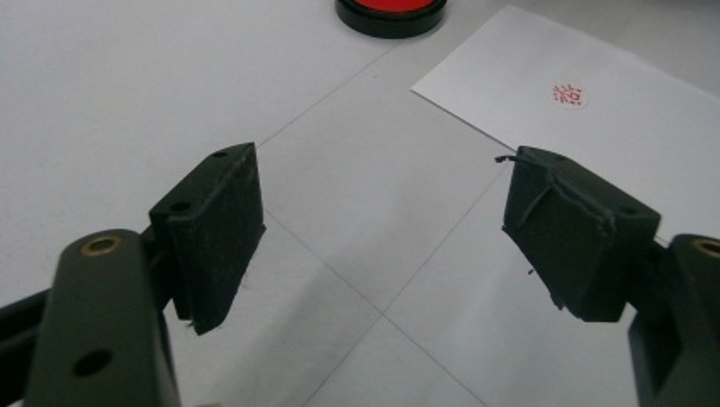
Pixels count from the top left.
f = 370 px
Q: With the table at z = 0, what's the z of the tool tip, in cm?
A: 4.6 cm
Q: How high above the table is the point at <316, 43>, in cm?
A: 0.0 cm
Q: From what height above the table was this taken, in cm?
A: 13.6 cm
